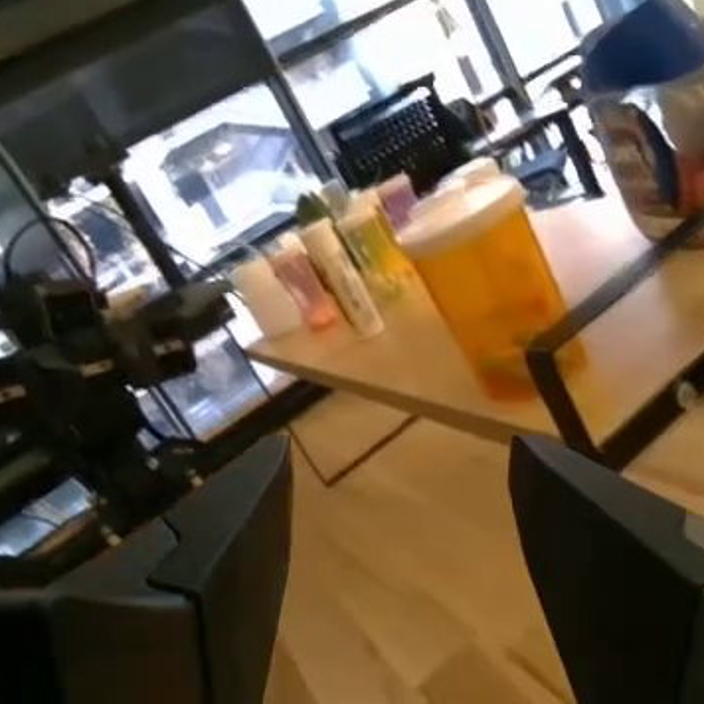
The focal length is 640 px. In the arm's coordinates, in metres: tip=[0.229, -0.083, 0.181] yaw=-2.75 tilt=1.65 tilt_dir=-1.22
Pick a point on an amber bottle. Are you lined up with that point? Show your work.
Amber bottle: at (485, 279)
Going straight down, the gripper lands: below the picture
Gap right in the picture ≈ 0.036 m
Gap up in the picture ≈ 0.107 m
Picture right, in the arm's axes = (cos(yaw), sin(yaw)) = (cos(-2.75), sin(-2.75)) = (-0.924, -0.382)
Picture up, in the arm's axes = (-sin(yaw), cos(yaw)) = (0.382, -0.924)
Move = gap right * picture right + gap up * picture up = 0.036 * (-0.924, -0.382) + 0.107 * (0.382, -0.924) = (0.008, -0.113) m
Goal = tip + move = (0.229, -0.083) + (0.008, -0.113) = (0.237, -0.196) m
Distance to move = sqrt(0.008^2 + (-0.113)^2) = 0.113 m
Lined up (within 0.02 m)? 0.113 >= 0.02, so no
